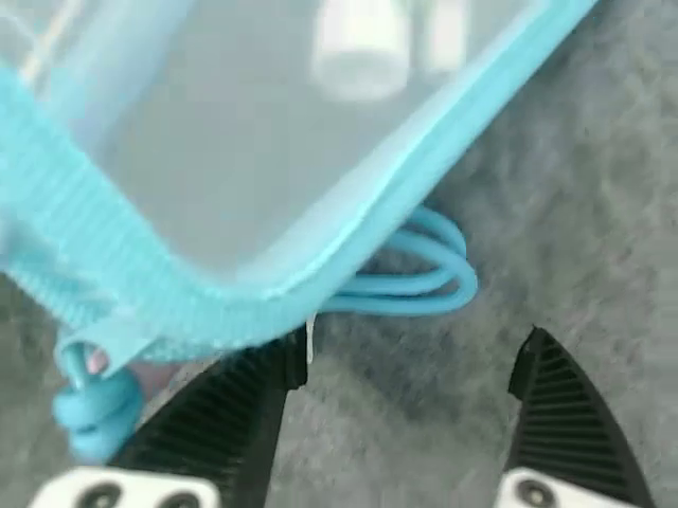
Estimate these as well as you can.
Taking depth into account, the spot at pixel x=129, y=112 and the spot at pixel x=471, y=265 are 4.7 inches apart.
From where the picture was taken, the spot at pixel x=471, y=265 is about 6.3 inches away.
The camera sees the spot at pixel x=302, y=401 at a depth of 6.1 inches.
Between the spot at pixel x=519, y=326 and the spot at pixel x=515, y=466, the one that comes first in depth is the spot at pixel x=515, y=466.
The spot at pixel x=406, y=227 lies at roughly 6.1 inches from the camera.
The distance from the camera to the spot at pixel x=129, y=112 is 5.7 inches.
